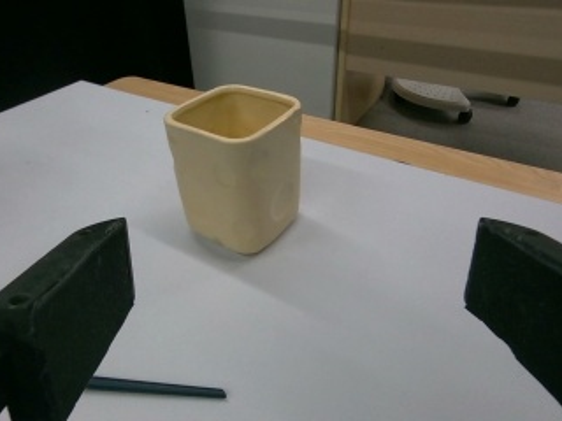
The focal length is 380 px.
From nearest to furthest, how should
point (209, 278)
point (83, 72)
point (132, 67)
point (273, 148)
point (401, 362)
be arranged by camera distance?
point (401, 362)
point (273, 148)
point (209, 278)
point (83, 72)
point (132, 67)

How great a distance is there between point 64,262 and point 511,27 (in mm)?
1395

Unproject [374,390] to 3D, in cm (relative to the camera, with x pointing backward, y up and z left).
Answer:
(-22.2, -10.4, -5.4)

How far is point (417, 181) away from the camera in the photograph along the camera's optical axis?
1.271 ft

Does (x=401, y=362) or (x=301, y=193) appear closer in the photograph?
(x=401, y=362)

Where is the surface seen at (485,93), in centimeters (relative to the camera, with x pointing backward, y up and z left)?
(-200.5, 60.3, -105.4)

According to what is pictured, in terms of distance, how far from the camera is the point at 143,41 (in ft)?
5.016

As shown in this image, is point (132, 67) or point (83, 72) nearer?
point (83, 72)

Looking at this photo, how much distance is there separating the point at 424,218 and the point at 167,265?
22.3 cm

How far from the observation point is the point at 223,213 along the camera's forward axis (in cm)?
27.7

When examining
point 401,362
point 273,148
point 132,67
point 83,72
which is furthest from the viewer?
point 132,67

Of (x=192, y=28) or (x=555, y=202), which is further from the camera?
(x=192, y=28)

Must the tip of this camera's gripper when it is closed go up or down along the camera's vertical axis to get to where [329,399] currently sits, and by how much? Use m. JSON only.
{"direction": "down", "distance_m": 0.101}

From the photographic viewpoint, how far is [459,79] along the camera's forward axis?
4.246ft

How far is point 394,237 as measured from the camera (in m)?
0.323

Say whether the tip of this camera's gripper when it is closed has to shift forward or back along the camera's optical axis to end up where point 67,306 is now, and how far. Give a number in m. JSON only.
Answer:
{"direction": "back", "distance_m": 0.048}

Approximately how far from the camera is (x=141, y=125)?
0.502 metres

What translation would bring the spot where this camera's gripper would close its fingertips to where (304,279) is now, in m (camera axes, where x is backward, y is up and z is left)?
(-0.175, -0.046, -0.014)

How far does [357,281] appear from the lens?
286mm

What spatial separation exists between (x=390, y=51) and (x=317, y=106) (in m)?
0.358

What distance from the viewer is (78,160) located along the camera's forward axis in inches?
17.13

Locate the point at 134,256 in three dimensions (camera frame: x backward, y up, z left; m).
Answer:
(-0.309, -0.038, 0.121)

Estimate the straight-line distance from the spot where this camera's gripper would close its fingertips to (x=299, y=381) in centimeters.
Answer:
14.8

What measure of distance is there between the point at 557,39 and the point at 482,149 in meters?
0.540

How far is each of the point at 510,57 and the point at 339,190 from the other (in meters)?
1.121

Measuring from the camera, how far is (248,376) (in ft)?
0.752

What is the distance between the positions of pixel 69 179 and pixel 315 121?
31.9 centimetres
